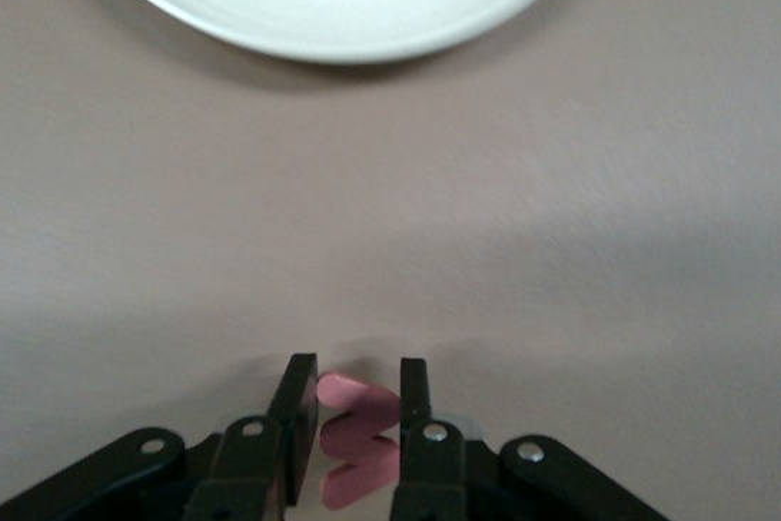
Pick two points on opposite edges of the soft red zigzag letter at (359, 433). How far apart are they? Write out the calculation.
Real size ≈ 3.4 cm
Edges: (357, 380), (363, 497)
Size in the image = √((363 - 357)² + (497 - 380)²) = 117 px
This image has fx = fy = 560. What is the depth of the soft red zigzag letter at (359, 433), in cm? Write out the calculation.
Depth = focal length × real size / size in the image = 560 × 3.4 / 117 = 16.3 cm
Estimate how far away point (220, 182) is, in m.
0.188
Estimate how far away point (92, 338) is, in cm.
17.7
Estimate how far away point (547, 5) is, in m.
0.212
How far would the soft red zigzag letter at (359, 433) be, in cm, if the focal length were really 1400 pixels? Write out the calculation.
Depth = focal length × real size / size in the image = 1400 × 3.4 / 117 = 40.7 cm
